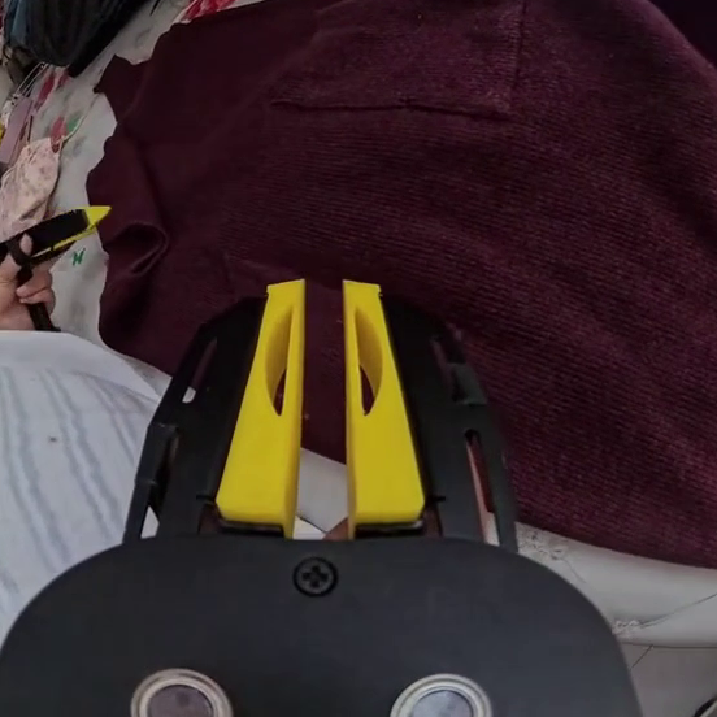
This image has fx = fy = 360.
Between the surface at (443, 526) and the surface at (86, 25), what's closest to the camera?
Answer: The surface at (443, 526)
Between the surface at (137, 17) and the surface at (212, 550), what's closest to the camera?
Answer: The surface at (212, 550)
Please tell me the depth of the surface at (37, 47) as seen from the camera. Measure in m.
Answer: 0.412 m
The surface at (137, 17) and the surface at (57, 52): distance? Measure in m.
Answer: 0.244 m
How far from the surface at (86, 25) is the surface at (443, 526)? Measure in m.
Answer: 1.069 m
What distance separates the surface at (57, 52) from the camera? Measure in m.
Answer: 0.465 m
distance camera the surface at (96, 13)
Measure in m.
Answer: 0.421 m
